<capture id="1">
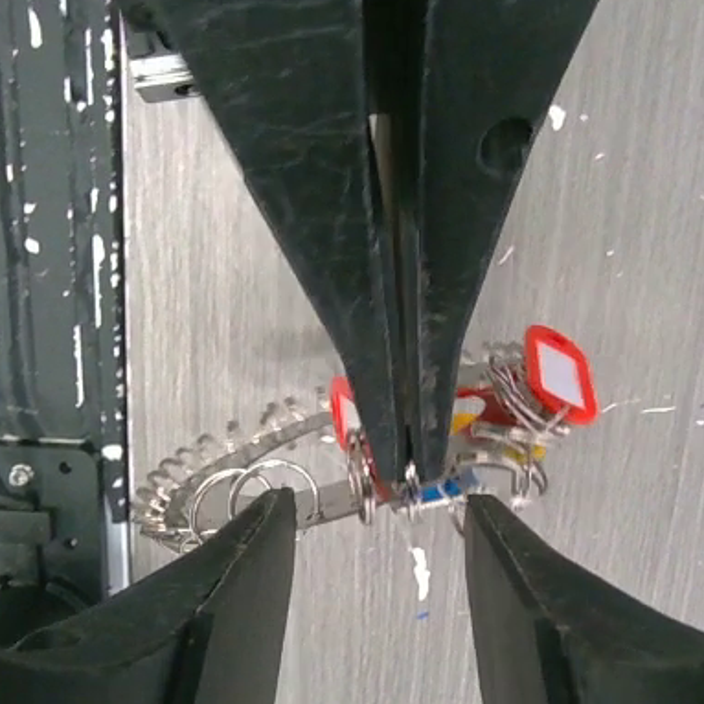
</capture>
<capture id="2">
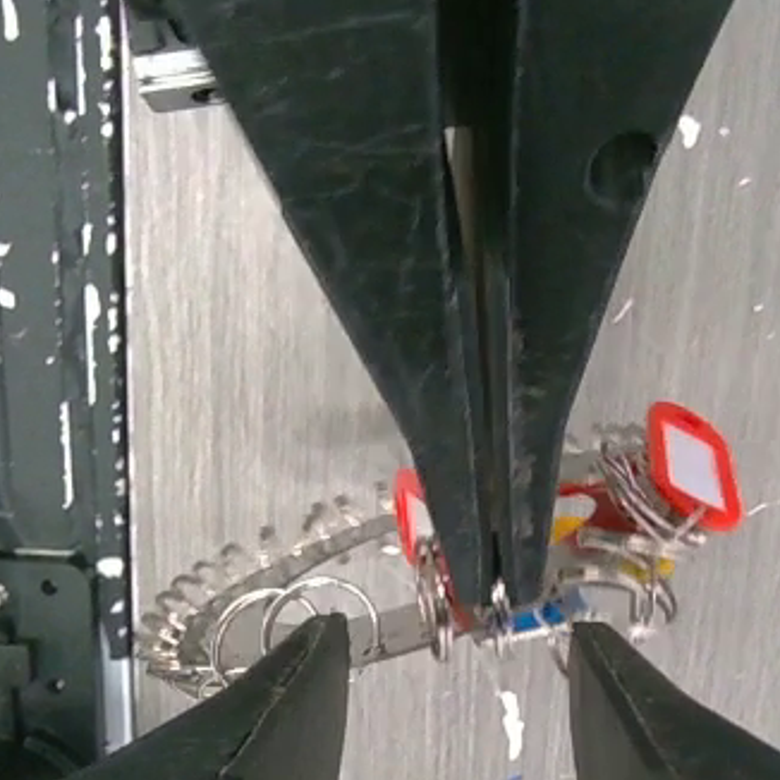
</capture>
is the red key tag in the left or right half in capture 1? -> Right
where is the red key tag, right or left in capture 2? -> Right
